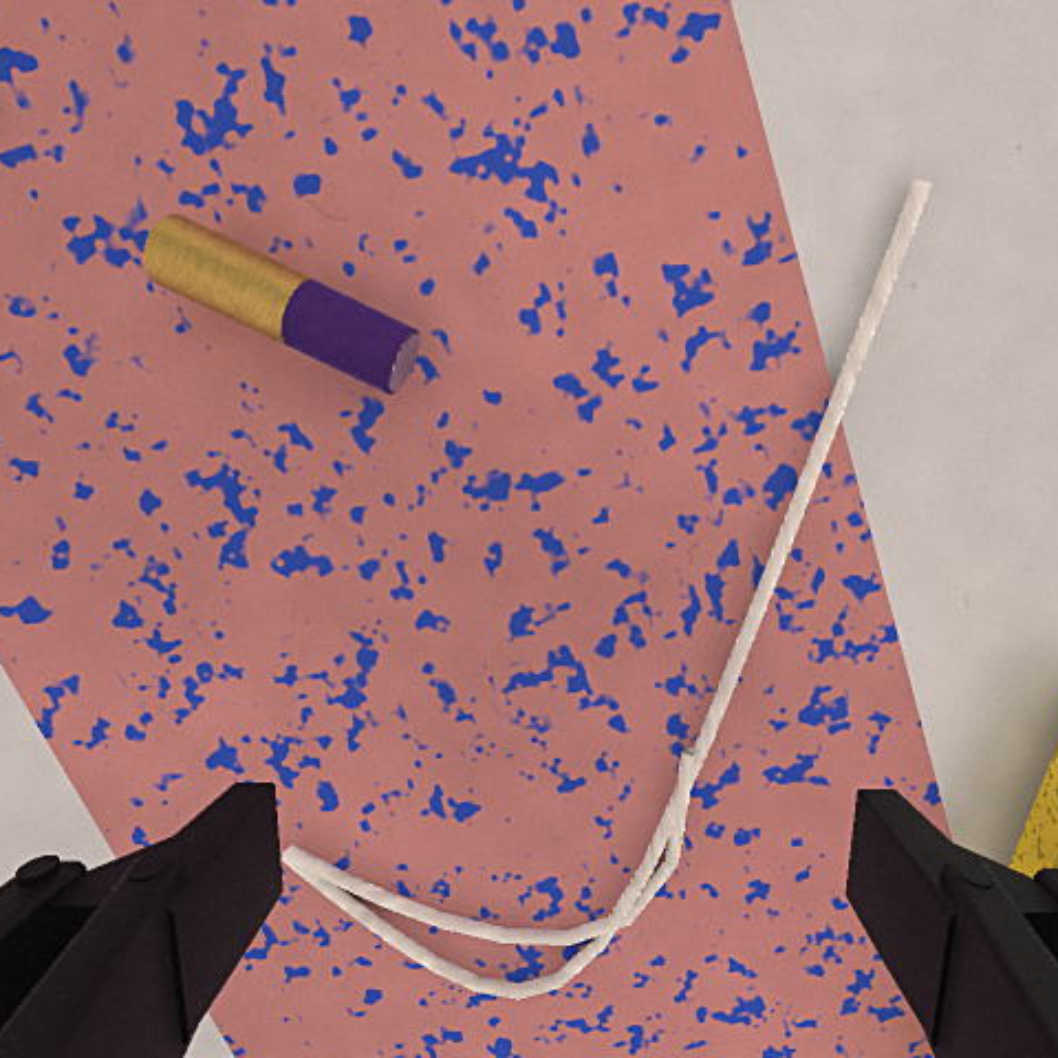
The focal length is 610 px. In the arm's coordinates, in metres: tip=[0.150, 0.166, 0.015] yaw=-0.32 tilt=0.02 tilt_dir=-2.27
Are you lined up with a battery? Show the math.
Battery: pixel (281, 303)
Spot straight below the gripper: (570, 731)
Offset right in the image ≈ -0.056 m
Offset up in the image ≈ 0.096 m
Image right, in the arm's axes = (cos(yaw), sin(yaw)) = (cos(-0.32), sin(-0.32)) = (0.949, -0.315)
Image up, in the arm's axes = (-sin(yaw), cos(yaw)) = (0.315, 0.949)
Move = offset right × image right + offset up × image up = -0.056 × (0.949, -0.315) + 0.096 × (0.315, 0.949) = (-0.023, 0.109) m
New position = tip + move = (0.150, 0.166) + (-0.023, 0.109) = (0.127, 0.275) m
Length of the move = √((-0.023)² + 0.109²) = 0.111 m
Lined up (within 0.02 m)? 0.111 ≥ 0.02, so no
